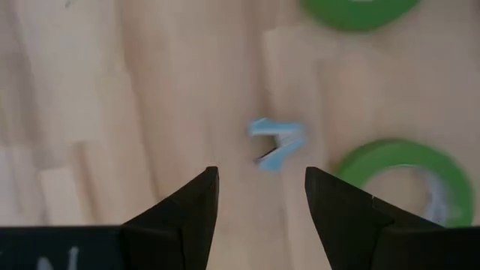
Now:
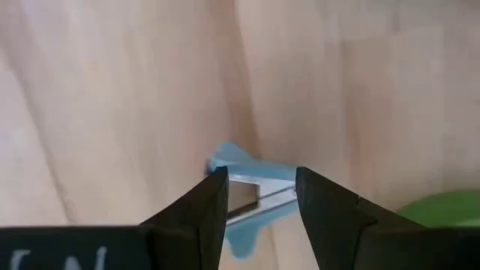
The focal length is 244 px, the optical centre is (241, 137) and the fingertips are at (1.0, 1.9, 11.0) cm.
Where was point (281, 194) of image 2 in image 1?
[292, 137]
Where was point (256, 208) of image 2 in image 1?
[277, 148]
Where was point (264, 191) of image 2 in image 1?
[281, 137]
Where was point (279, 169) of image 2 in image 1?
[289, 127]
